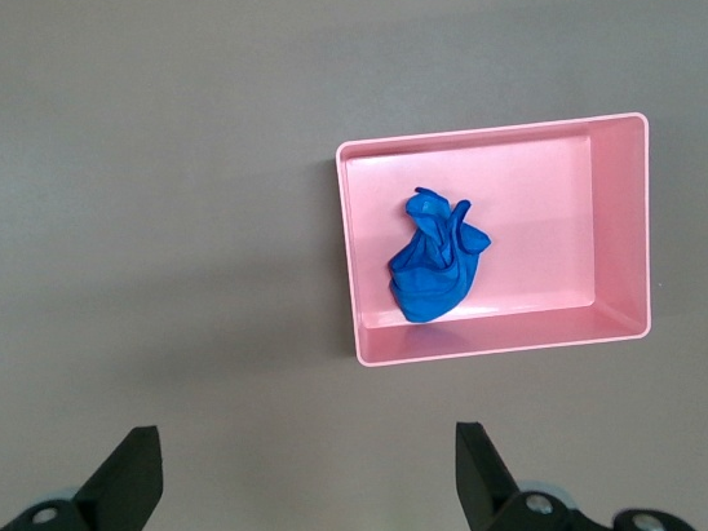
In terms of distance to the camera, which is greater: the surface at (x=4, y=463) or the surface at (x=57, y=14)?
surface at (x=4, y=463)
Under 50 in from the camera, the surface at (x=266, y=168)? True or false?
true
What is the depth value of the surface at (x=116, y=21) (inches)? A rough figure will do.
22
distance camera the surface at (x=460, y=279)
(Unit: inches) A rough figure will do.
24
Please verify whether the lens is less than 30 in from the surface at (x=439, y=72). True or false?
true
